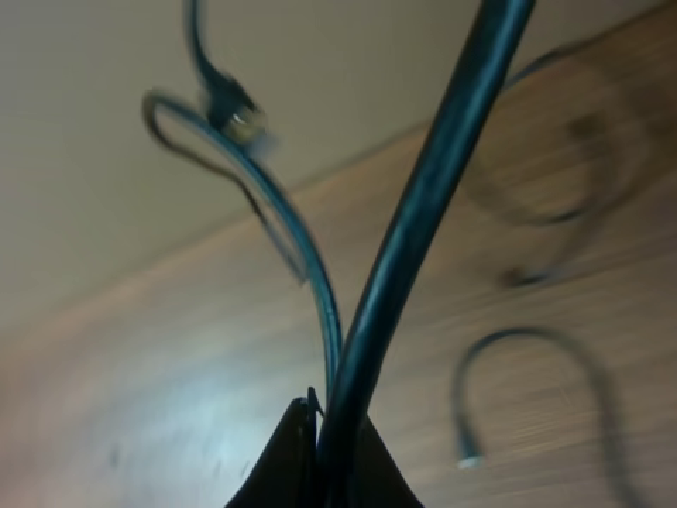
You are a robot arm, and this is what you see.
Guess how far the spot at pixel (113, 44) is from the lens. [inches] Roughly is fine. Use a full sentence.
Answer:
Looking through the camera, the spot at pixel (113, 44) is about 15 in away.
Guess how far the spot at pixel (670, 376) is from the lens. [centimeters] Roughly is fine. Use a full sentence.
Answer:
The spot at pixel (670, 376) sits 40 cm from the camera.
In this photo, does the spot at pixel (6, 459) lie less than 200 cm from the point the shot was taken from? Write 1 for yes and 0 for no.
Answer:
1
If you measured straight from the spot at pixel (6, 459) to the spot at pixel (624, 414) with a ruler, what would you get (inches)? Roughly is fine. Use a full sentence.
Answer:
The spot at pixel (6, 459) and the spot at pixel (624, 414) are 33 in apart.
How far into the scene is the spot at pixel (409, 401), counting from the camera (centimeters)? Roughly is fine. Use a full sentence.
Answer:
The depth of the spot at pixel (409, 401) is 48 cm.
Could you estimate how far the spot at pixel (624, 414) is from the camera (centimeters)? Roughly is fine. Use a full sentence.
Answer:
The camera sees the spot at pixel (624, 414) at a depth of 40 cm.
